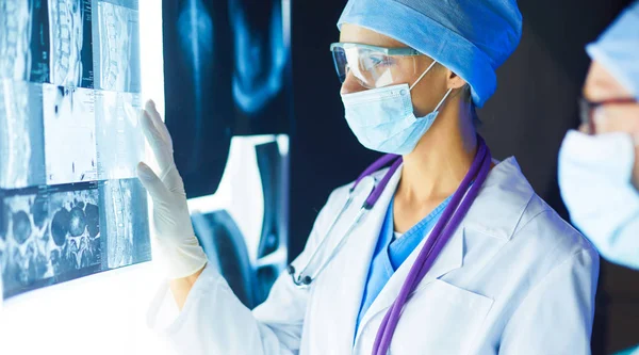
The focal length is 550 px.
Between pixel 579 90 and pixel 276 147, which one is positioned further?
pixel 276 147

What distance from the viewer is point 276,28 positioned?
152cm

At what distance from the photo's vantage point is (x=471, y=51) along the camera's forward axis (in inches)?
42.1

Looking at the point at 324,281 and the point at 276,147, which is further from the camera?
the point at 276,147

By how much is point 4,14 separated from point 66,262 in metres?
0.40

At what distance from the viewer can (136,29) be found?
3.44ft

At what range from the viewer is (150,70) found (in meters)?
1.10

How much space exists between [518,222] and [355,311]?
1.20 ft

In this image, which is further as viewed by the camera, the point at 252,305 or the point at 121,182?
the point at 252,305

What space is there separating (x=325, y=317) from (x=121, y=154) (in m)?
0.53

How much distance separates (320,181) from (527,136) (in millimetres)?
608

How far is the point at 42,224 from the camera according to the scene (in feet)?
2.81

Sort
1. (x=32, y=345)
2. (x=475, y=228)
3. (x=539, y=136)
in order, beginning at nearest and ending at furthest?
(x=32, y=345), (x=475, y=228), (x=539, y=136)

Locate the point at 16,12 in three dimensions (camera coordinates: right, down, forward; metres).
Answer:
(-0.44, -0.24, 0.80)

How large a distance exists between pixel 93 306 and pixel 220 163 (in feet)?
1.57

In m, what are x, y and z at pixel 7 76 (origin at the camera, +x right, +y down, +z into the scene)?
(-0.45, -0.15, 0.79)

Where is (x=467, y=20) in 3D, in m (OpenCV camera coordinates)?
(0.29, -0.31, 1.07)

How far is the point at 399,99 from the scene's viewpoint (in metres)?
1.08

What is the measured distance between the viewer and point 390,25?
1059mm

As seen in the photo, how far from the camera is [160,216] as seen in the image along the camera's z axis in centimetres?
102

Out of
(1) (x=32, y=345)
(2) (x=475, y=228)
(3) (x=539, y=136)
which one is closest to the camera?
(1) (x=32, y=345)

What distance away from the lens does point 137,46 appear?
1.05 meters

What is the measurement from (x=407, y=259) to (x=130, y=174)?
56 cm
